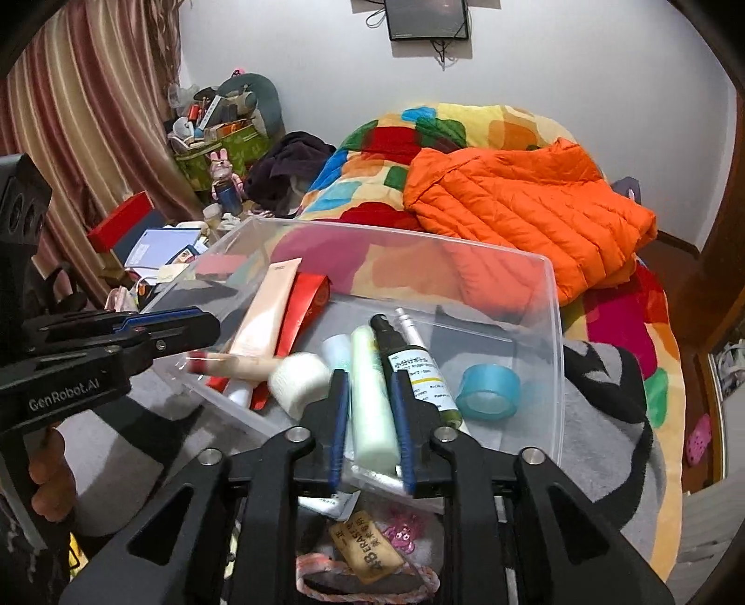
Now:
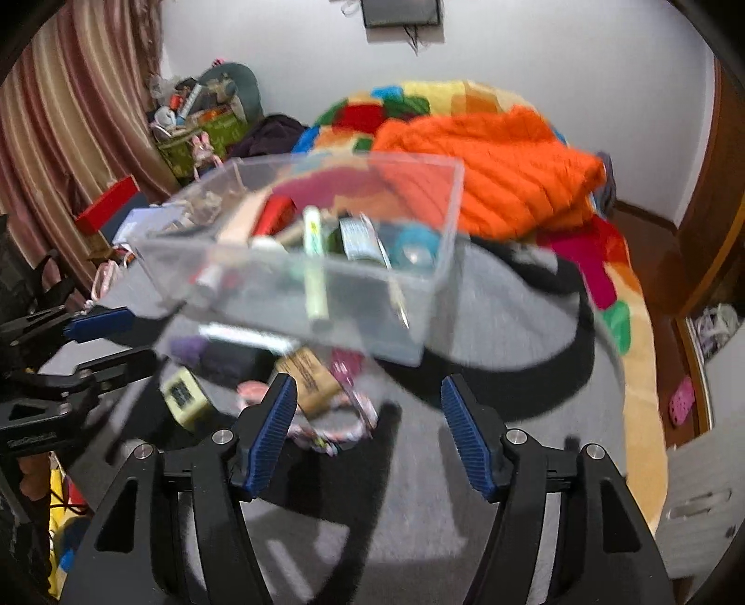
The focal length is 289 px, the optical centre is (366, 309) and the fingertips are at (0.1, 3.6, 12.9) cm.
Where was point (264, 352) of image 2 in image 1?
[315, 517]
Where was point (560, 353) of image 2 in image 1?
[615, 487]
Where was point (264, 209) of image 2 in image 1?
[293, 286]
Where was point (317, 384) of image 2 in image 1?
[379, 560]
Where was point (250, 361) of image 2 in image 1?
[302, 530]
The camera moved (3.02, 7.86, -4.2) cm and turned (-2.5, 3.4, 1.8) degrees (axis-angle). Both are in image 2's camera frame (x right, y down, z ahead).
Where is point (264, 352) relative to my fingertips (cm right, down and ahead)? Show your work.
In image 1: (315, 517)
Lens distortion: too large to triangulate
Depth ≈ 16.0 cm
Right of the camera ≈ -6.0 cm
Down from the camera ≈ 2.5 cm
From the fingertips = (right, down, depth) - fingertips = (-6.0, 2.5, 16.0) - (0.1, 3.6, 12.9) = (-6.1, -1.1, 3.1) cm
If I closed now, would that point be between the fingertips? no
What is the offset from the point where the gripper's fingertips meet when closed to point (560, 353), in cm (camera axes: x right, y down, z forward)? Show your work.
In image 1: (615, 487)
Lens distortion: too large to triangulate
Depth ≈ 16.3 cm
Right of the camera ≈ 13.3 cm
Down from the camera ≈ 3.0 cm
From the fingertips = (right, down, depth) - fingertips = (13.3, 3.0, 16.3) - (0.1, 3.6, 12.9) = (13.2, -0.6, 3.4) cm
If I closed now, would that point be between the fingertips? no
